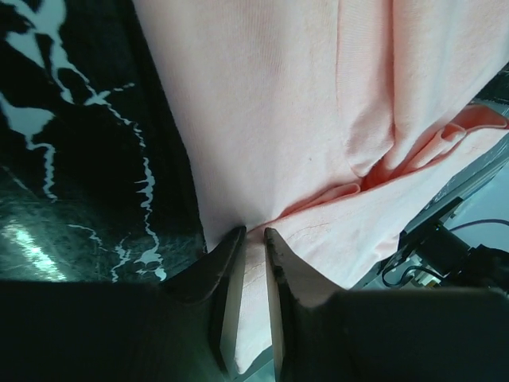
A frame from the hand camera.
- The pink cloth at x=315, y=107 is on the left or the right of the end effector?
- Right
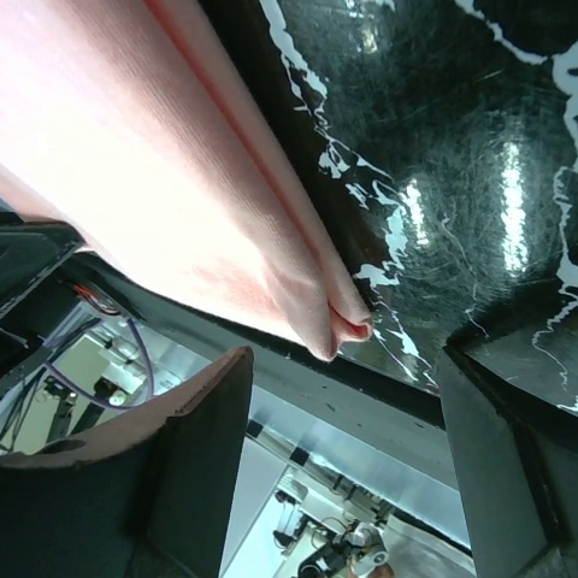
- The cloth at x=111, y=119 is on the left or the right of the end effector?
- Left
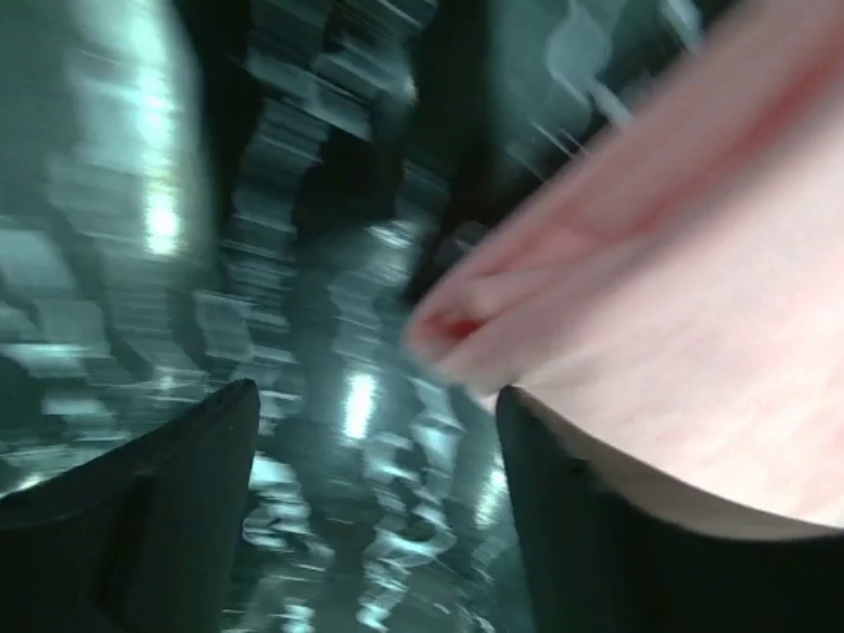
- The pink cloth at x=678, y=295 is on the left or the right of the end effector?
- Right
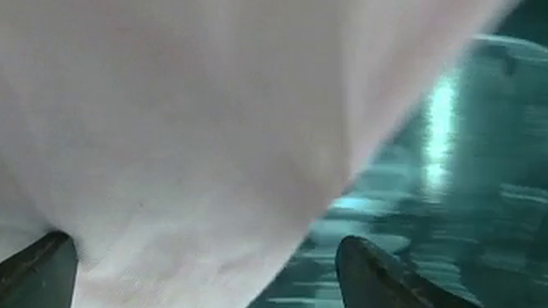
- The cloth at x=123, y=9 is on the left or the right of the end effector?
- Left
